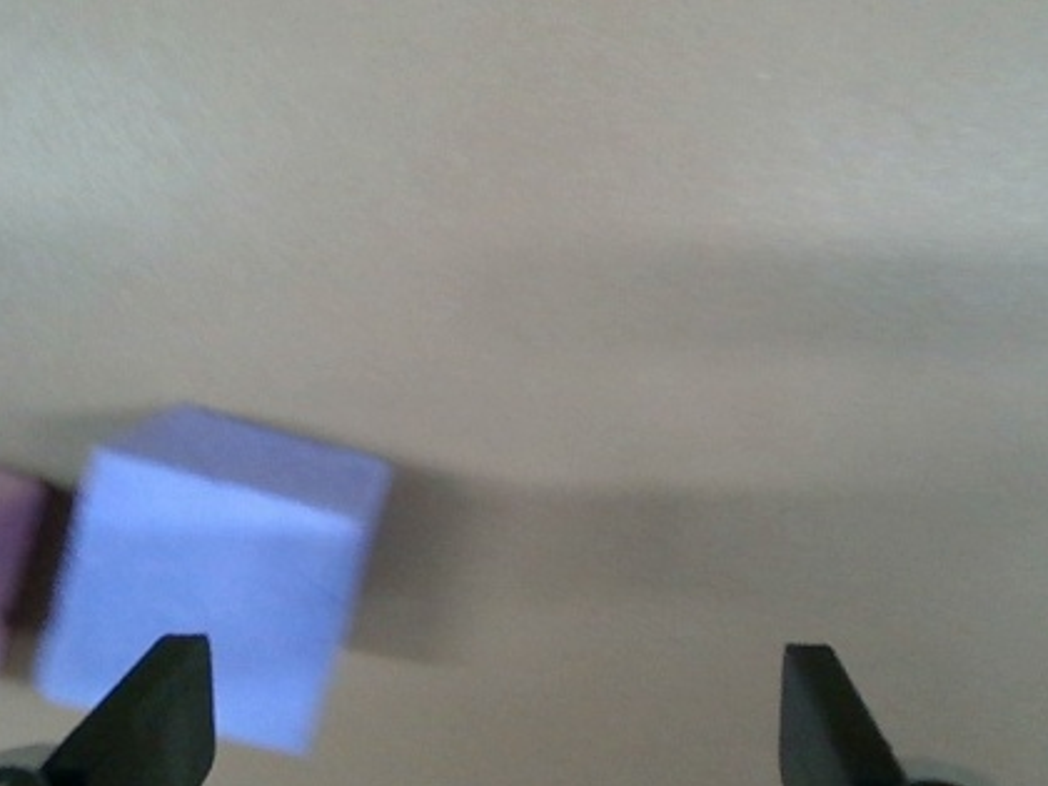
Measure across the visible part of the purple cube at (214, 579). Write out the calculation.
Physical size ~ 6.7 cm
Edges: (66, 540), (351, 616)
Apparent size = sqrt((351 - 66)**2 + (616 - 540)**2) = 295 px
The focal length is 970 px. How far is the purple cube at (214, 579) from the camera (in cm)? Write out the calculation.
Distance from the camera = focal length * physical size / apparent size = 970 * 6.7 / 295 = 22.0 cm
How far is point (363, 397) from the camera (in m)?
0.28
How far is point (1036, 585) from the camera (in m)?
0.30
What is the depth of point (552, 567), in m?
0.29
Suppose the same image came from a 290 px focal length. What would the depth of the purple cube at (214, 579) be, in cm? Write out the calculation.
Distance from the camera = focal length * physical size / apparent size = 290 * 6.7 / 295 = 6.6 cm
